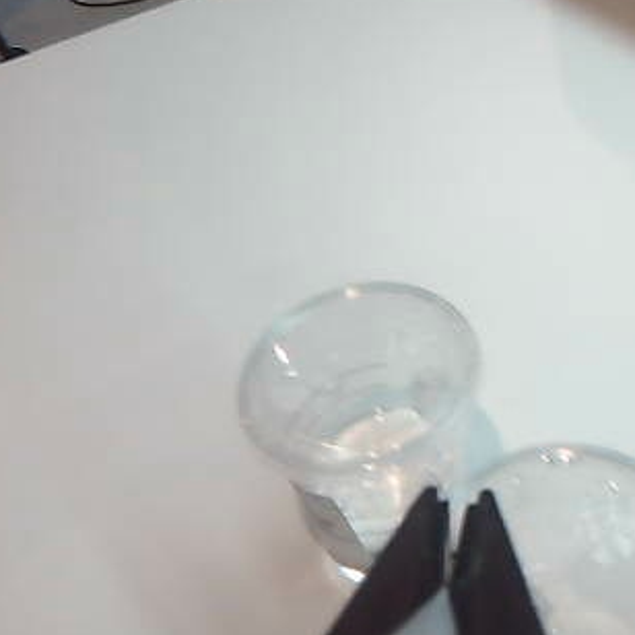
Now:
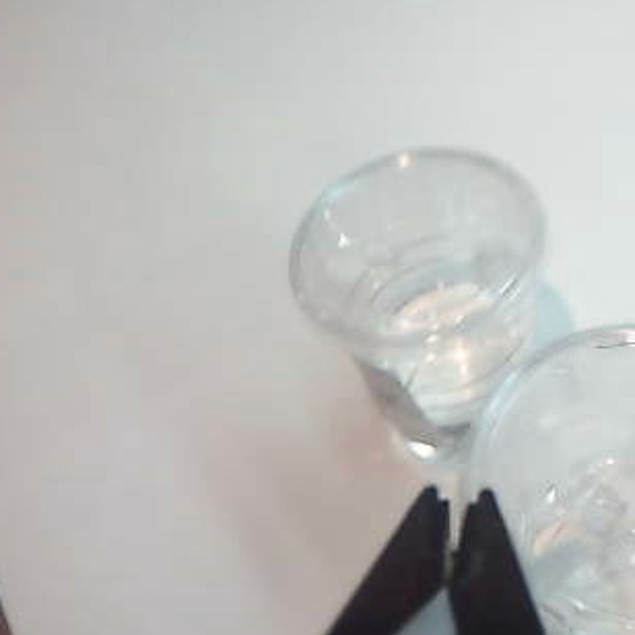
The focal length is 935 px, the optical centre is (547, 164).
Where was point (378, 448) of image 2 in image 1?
[310, 574]
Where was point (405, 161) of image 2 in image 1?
[352, 294]
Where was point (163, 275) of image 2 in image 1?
[103, 397]
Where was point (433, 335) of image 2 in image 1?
[370, 461]
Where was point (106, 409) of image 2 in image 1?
[40, 533]
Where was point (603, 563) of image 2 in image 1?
out of view
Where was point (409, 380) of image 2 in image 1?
[344, 505]
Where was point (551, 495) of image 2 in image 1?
hidden
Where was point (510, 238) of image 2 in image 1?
[446, 369]
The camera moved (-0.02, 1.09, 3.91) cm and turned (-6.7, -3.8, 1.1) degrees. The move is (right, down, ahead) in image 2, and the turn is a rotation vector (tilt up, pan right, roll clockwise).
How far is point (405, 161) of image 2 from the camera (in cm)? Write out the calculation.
Match in image 1: (352, 294)
Lens distortion: small
Corrected for the turn = (352, 294) rotated by (6.7, 3.8, -1.1) degrees = (419, 186)
Shift in y = 186 - 161 = 25 px
Pixels from centre = 186 - 164 = 22 px
Depth = (focal length × move down - pixels from centre × move ahead) / shift = (935 × 1.09 - 22 × 3.91) / 25 = (1019.15 - 86.02) / 25 = 933.13 / 25 = 37.3 cm
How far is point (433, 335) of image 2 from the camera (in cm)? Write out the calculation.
Match in image 1: (370, 461)
Lens distortion: small
Corrected for the turn = (370, 461) rotated by (6.7, 3.8, -1.1) degrees = (442, 345)
Shift in y = 345 - 335 = 10 px
Pixels from centre = 345 - 164 = 181 px
Depth = (focal length × move down - pixels from centre × move ahead) / shift = (935 × 1.09 - 181 × 3.91) / 10 = (1019.15 - 707.71) / 10 = 311.44 / 10 = 31.1 cm
